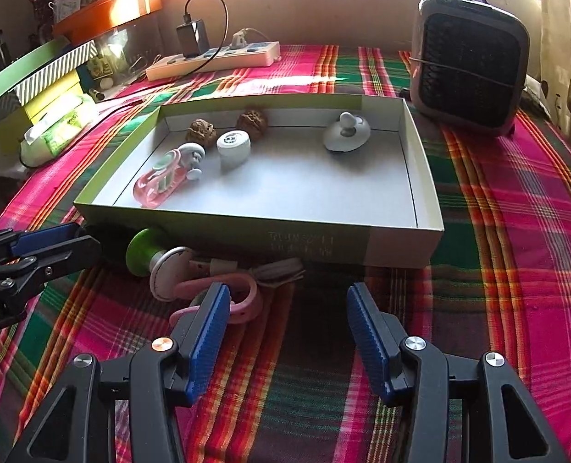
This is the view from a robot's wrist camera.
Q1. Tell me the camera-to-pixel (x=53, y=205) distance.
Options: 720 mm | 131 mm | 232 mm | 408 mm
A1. 232 mm

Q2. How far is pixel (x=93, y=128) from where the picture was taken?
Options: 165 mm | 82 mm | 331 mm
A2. 331 mm

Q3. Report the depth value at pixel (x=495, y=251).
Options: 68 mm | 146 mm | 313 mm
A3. 146 mm

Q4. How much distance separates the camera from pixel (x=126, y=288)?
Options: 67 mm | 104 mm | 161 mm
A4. 161 mm

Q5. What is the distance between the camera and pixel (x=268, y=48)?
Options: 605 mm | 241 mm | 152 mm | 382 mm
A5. 382 mm

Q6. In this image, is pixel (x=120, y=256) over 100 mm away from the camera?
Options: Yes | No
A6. Yes

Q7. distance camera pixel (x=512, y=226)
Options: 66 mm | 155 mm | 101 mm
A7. 155 mm

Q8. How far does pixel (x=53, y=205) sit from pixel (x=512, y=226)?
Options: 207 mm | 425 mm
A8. 425 mm

